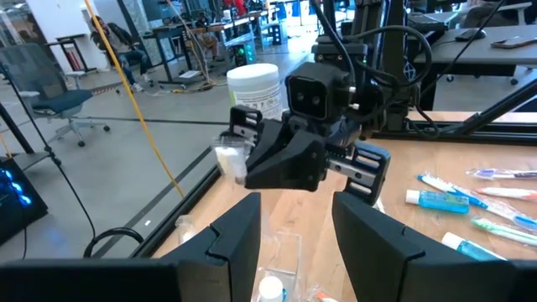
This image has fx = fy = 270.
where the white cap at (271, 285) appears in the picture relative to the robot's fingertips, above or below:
below
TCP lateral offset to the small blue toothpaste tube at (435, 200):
26 cm to the right
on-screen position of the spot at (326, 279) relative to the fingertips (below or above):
below
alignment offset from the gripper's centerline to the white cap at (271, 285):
1 cm to the left / 16 cm down
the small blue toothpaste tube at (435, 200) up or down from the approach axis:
down
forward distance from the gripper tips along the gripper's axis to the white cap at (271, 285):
11 cm
